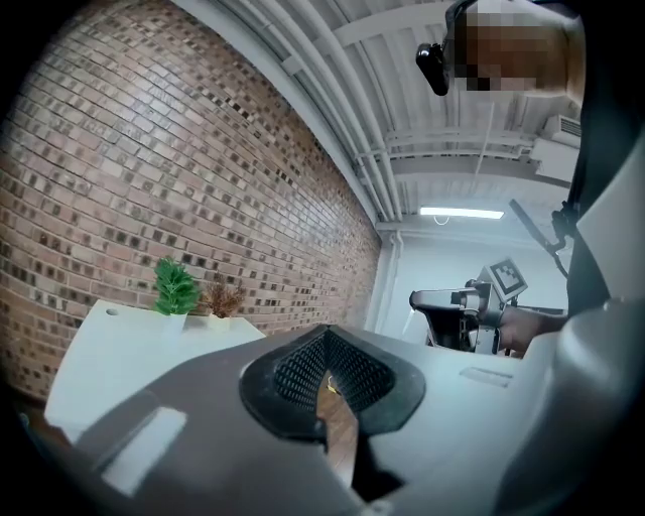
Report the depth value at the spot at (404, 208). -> It's about 296.8 centimetres away.
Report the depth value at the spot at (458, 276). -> It's about 241.3 centimetres away.
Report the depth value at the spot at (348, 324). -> It's about 236.0 centimetres away.
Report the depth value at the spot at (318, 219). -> It's about 142.3 centimetres away.
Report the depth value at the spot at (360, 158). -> It's about 152.1 centimetres away.
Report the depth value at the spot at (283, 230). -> It's about 108.9 centimetres away.
